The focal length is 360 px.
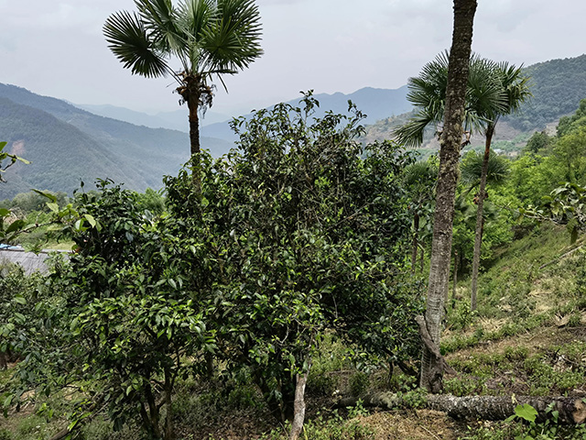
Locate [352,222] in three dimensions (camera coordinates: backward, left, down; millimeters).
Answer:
(-5395, -894, 35)

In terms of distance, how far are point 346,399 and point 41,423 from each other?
8.01 meters

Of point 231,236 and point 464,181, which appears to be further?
point 464,181

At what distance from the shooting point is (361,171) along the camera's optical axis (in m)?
5.57

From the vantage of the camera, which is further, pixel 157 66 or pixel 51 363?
pixel 157 66

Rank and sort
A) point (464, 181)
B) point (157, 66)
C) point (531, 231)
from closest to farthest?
point (157, 66)
point (464, 181)
point (531, 231)

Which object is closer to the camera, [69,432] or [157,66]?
[69,432]

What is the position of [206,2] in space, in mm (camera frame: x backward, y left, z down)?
(-7598, 1845, -4636)

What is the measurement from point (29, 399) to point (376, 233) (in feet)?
17.4

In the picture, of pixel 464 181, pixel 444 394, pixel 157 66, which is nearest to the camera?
pixel 444 394

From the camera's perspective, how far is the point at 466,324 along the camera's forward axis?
11.0 meters

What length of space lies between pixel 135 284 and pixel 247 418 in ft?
12.8

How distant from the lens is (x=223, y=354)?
4711mm

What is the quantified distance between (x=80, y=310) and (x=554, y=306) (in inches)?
423

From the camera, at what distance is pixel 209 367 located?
19.8 feet

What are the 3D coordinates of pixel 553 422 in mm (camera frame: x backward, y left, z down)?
(-3434, -2510, 1945)

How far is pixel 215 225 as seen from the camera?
493 cm

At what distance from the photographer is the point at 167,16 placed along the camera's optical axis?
7.55m

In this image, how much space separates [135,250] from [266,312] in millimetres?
1917

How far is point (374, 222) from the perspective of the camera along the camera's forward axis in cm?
534

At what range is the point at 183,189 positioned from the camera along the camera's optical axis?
16.3 ft

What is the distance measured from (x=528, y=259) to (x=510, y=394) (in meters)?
20.3

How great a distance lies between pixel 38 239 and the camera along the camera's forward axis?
85.7 inches
